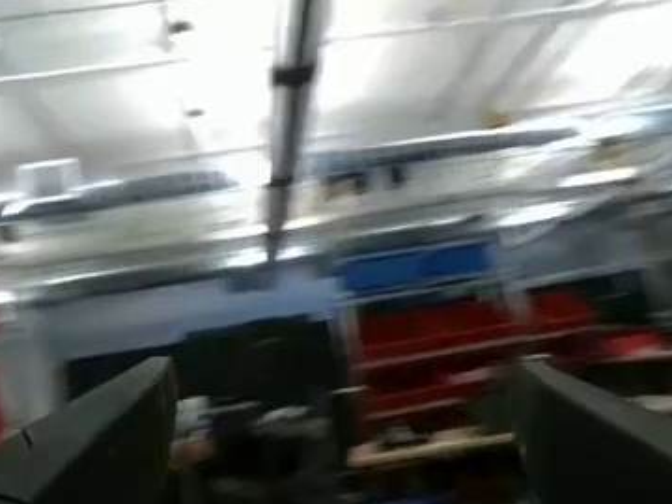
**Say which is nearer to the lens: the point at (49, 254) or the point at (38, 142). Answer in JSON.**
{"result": "point at (38, 142)"}

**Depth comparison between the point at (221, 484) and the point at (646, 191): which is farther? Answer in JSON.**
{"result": "point at (646, 191)"}

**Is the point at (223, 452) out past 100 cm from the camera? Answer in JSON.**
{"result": false}

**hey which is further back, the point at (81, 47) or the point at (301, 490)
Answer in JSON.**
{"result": "point at (81, 47)"}

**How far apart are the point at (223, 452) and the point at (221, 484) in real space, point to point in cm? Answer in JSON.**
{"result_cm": 3}

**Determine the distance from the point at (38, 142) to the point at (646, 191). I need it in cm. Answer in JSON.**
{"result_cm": 486}

